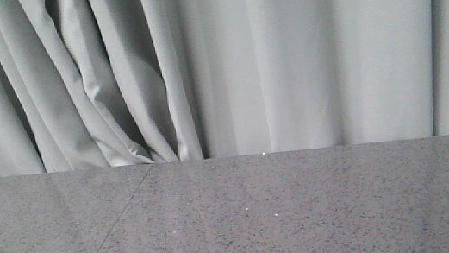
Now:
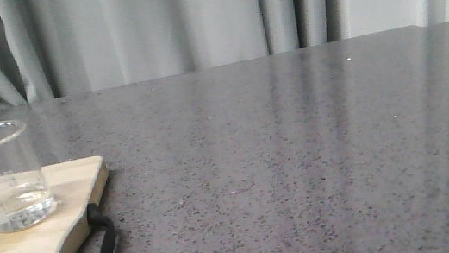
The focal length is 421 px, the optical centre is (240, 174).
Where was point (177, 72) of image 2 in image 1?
[327, 143]
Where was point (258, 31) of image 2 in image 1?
[424, 110]
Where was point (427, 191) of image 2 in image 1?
out of view
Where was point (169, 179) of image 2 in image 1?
out of view
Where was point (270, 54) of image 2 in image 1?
[434, 134]
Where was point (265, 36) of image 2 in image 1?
[432, 114]
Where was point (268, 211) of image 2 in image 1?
out of view
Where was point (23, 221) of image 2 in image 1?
out of view
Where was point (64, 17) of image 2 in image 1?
[222, 84]
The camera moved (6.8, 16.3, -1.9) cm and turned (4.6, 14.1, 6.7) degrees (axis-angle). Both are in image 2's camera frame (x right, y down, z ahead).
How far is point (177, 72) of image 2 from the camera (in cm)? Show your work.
In image 1: (327, 143)
Lens distortion: small
Corrected for the turn = (327, 143) rotated by (-4.6, -14.1, -6.7) degrees = (220, 174)
Shift in y = 174 − 72 = 102 px
Pixels from centre = 174 − 174 = 0 px
Depth = (focal length × move down − pixels from centre × move ahead) ÷ shift = (421 × 16.3 − 0 × (-1.9)) ÷ 102 = (6862.3 − 0) ÷ 102 = 6862.3 ÷ 102 = 67.3 cm
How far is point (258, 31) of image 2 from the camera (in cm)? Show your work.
In image 1: (424, 110)
Lens distortion: small
Corrected for the turn = (424, 110) rotated by (-4.6, -14.1, -6.7) degrees = (304, 134)
Shift in y = 134 − 31 = 103 px
Pixels from centre = 134 − 174 = -40 px
Depth = (focal length × move down − pixels from centre × move ahead) ÷ shift = (421 × 16.3 − (-40) × (-1.9)) ÷ 103 = (6862.3 − 76) ÷ 103 = 6786.3 ÷ 103 = 65.9 cm
